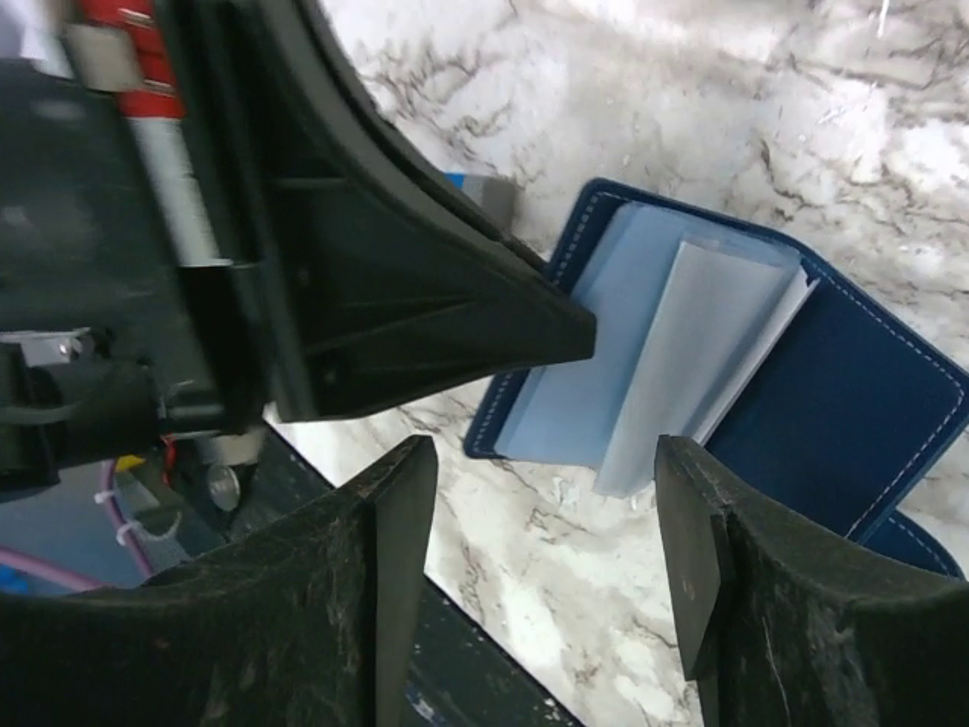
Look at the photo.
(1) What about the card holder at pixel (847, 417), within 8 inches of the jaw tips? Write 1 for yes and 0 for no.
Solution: 1
